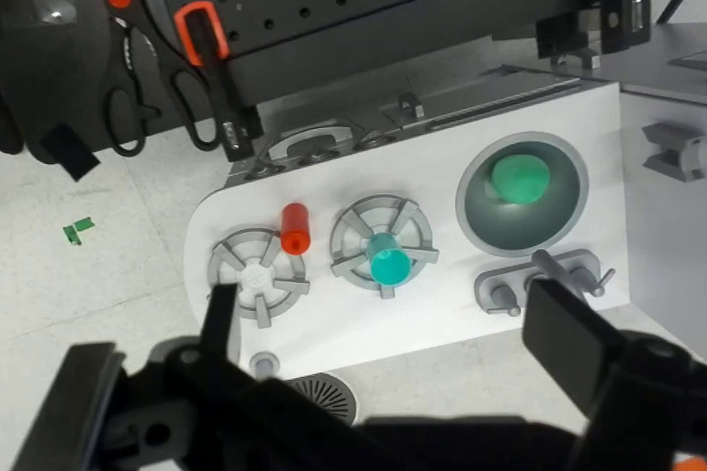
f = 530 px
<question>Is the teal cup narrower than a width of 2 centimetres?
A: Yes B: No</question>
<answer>B</answer>
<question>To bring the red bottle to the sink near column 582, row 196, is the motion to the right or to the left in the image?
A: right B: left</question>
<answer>A</answer>
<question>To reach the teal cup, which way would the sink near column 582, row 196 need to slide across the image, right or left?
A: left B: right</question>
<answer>A</answer>
